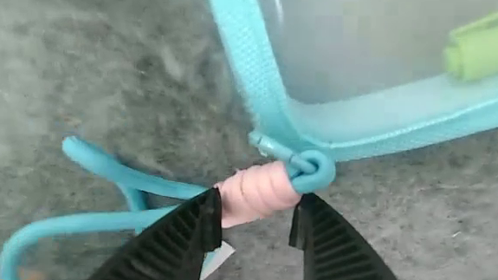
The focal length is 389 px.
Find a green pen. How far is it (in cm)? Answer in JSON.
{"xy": [488, 42], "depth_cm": 11.8}
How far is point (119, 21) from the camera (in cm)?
12.2
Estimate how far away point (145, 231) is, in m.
0.107
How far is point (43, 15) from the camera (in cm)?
12.3
